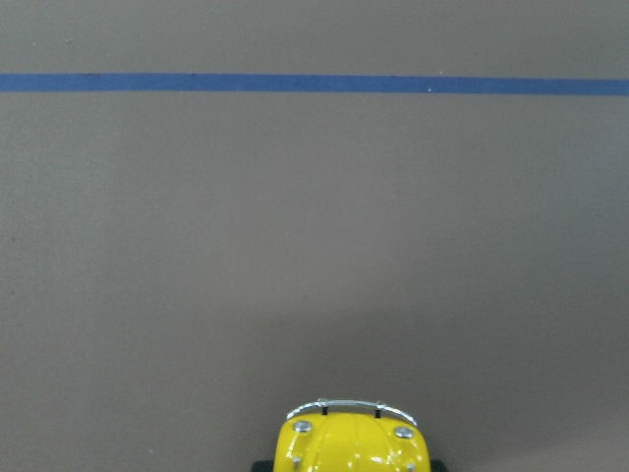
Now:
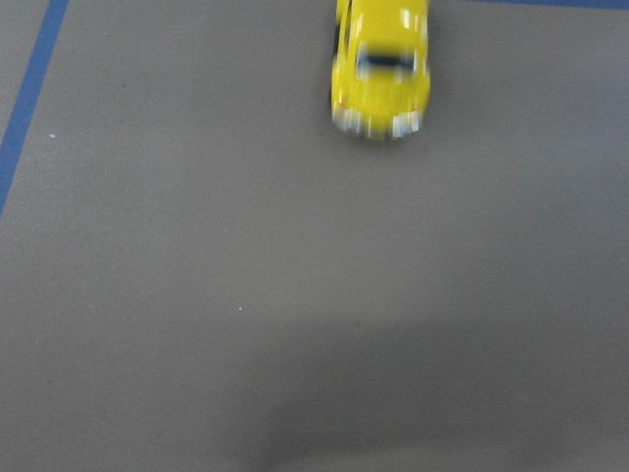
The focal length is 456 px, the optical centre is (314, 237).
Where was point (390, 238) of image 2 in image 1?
hidden
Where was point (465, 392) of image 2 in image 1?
out of view
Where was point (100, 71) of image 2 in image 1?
out of view
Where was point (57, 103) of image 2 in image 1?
out of view
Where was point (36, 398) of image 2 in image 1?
out of view
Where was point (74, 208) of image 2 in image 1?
out of view
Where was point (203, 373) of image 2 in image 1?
out of view
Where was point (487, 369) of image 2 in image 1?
out of view
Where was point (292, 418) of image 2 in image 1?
out of view
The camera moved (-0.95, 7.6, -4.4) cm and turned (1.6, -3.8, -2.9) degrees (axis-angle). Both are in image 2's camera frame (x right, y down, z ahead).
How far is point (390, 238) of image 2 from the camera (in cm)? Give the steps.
Same point in image 1: hidden, so can't triangulate
Estimated depth ≈ 20.6 cm
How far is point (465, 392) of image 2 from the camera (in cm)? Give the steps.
Same point in image 1: out of view, so can't triangulate
Estimated depth ≈ 18.2 cm
